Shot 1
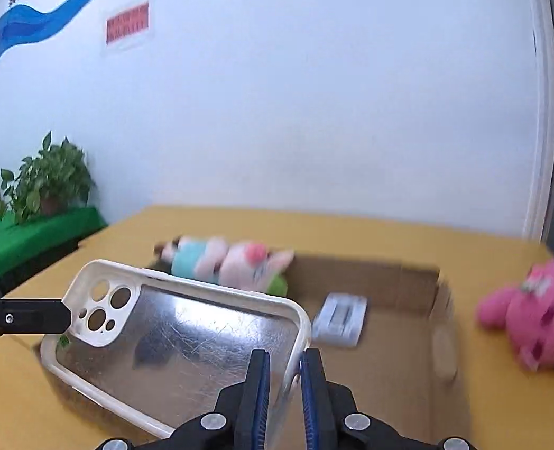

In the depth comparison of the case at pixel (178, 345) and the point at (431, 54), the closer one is the case at pixel (178, 345).
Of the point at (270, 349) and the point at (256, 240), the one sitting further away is the point at (256, 240).
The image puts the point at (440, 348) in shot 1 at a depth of 12 inches.
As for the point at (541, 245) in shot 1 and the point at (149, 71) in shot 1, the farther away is the point at (149, 71) in shot 1.
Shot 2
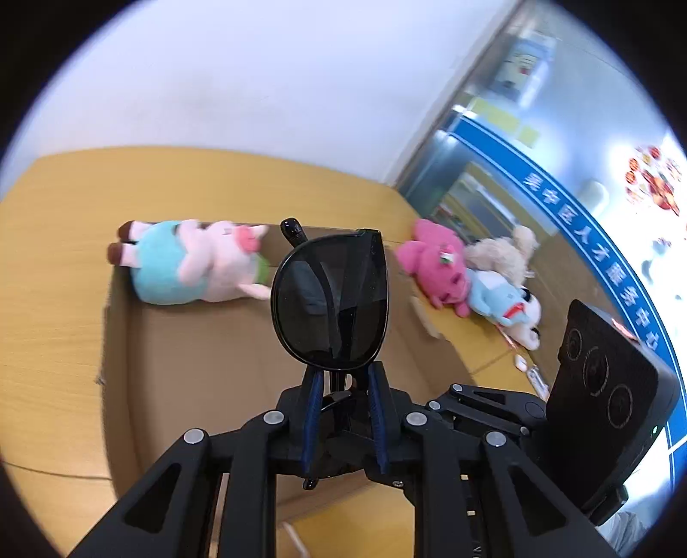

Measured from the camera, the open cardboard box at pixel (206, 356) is 11 inches away.
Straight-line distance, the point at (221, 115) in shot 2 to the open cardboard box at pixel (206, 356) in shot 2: 26 inches.
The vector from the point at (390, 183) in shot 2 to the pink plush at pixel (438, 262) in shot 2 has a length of 25 inches.
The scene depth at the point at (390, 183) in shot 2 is 40 inches.
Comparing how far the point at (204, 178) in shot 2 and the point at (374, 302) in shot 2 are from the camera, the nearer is the point at (374, 302) in shot 2.
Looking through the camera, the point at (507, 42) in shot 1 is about 26 inches away.
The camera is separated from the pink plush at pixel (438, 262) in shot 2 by 21 inches.
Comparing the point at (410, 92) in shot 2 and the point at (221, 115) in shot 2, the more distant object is the point at (410, 92) in shot 2.
